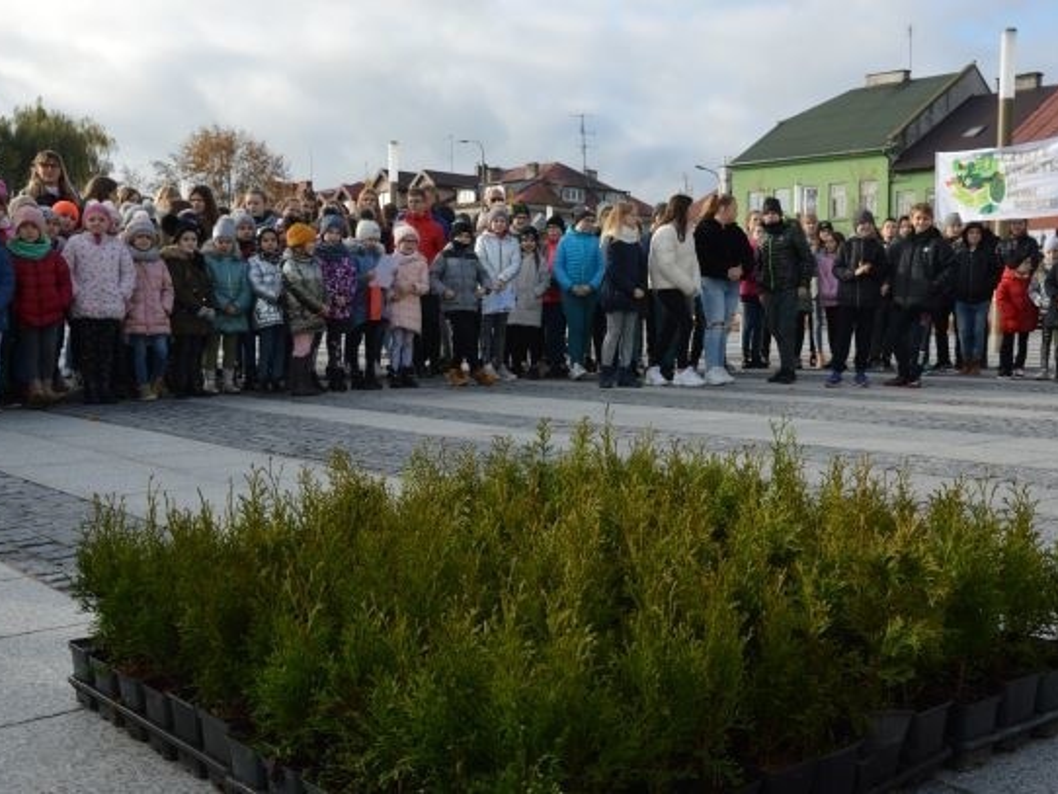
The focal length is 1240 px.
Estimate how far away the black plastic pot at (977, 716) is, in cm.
326.2
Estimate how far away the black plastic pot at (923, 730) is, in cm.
316.0
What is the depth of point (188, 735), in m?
3.277
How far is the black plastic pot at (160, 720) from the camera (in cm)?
340.0
